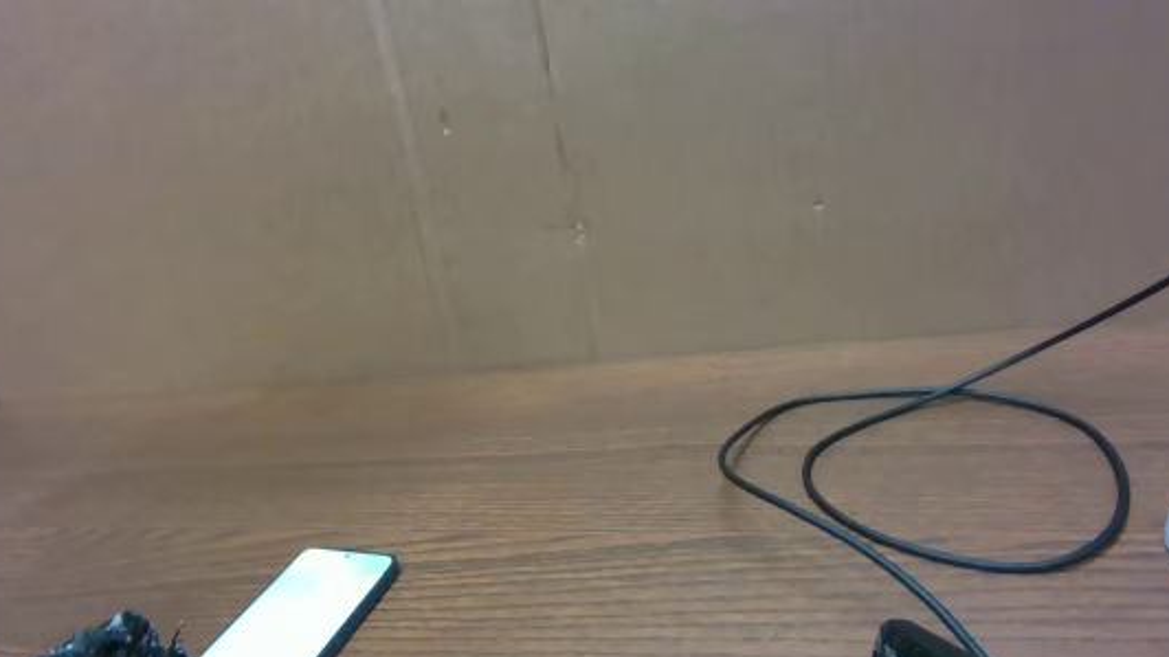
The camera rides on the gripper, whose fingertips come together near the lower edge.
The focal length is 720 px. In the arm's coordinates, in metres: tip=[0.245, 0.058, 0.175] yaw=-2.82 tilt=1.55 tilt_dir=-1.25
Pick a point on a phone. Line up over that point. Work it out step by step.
Phone: pixel (275, 649)
Spot straight below the gripper: below the image
Gap right in the image ≈ -0.173 m
Gap up in the image ≈ 0.208 m
Image right, in the arm's axes = (cos(yaw), sin(yaw)) = (cos(-2.82), sin(-2.82)) = (-0.949, -0.316)
Image up, in the arm's axes = (-sin(yaw), cos(yaw)) = (0.316, -0.949)
Move = gap right × image right + gap up × image up = -0.173 × (-0.949, -0.316) + 0.208 × (0.316, -0.949) = (0.230, -0.143) m
Target = tip + move = (0.245, 0.058) + (0.230, -0.143) = (0.475, -0.085) m
Length of the move = √(0.230² + (-0.143)²) = 0.271 m
Lined up already (within 0.02 m)? 0.271 ≥ 0.02, so no
